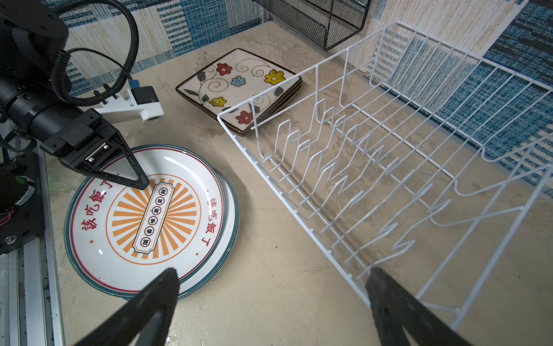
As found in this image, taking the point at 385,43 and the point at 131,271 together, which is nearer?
the point at 131,271

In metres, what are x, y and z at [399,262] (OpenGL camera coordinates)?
(0.192, -0.129, -0.295)

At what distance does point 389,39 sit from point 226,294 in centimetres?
59.7

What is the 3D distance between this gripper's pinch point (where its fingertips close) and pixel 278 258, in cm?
22.1

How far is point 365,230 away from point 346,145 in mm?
168

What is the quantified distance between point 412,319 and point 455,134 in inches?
19.87

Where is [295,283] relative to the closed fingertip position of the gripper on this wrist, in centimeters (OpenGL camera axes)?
(3.1, -10.2, -19.0)

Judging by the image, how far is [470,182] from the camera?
36.0cm

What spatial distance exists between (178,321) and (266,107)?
36.8 cm

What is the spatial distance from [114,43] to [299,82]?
0.538 metres

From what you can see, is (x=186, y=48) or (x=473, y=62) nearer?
(x=473, y=62)

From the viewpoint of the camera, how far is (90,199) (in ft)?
0.994

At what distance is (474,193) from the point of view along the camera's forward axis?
0.347 meters

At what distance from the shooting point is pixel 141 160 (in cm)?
34.2

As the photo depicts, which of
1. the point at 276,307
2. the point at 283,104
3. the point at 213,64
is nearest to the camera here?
the point at 276,307

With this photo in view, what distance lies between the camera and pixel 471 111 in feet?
1.301

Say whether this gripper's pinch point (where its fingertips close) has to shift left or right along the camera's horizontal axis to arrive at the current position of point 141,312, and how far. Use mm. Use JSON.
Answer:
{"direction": "left", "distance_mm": 48}

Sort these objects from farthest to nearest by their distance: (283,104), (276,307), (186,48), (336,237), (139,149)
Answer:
(186,48) > (283,104) > (139,149) > (336,237) > (276,307)

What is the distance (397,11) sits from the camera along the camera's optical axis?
0.424 meters

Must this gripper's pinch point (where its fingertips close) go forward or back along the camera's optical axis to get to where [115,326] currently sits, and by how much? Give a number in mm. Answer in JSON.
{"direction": "back", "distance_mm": 33}

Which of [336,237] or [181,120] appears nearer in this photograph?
[336,237]

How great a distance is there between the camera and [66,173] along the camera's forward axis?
0.390m

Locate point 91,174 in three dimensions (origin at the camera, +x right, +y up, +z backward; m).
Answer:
(-0.235, -0.004, -0.251)

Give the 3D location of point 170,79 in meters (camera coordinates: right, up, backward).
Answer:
(-0.283, 0.235, -0.536)

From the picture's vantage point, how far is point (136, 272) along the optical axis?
28.1 centimetres

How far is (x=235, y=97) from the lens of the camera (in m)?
0.440

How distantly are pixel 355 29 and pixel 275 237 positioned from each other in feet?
1.653
